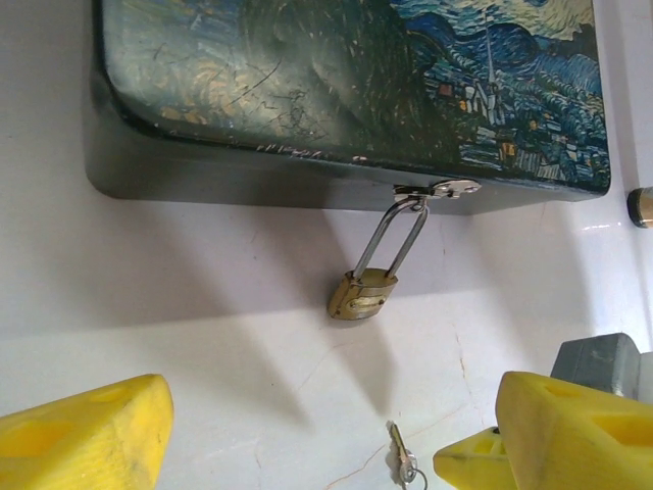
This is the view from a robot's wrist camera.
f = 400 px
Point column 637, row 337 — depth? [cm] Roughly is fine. ~42 cm
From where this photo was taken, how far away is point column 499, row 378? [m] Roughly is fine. ~0.29 m
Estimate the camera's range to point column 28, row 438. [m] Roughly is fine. ~0.07 m
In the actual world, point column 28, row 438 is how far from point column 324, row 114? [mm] ~99 mm
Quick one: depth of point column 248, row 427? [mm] ~181 mm
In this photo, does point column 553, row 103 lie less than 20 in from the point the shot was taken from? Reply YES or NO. YES
